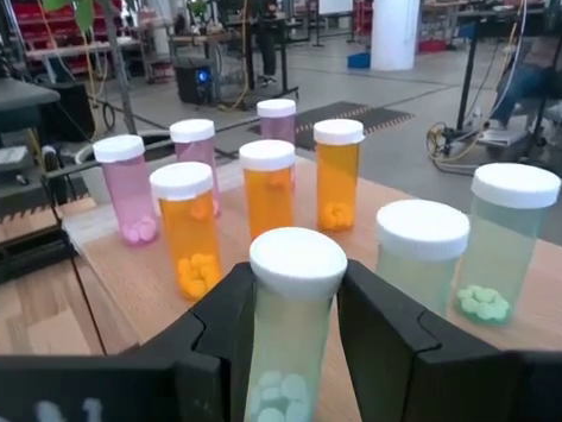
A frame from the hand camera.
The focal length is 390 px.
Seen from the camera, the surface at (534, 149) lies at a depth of 285 centimetres.
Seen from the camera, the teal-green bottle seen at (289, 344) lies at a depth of 10 centimetres.
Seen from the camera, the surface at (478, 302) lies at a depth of 16 centimetres.
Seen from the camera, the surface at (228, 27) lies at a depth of 446 centimetres.
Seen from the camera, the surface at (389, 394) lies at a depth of 7 centimetres.
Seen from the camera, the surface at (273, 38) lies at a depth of 465 centimetres.
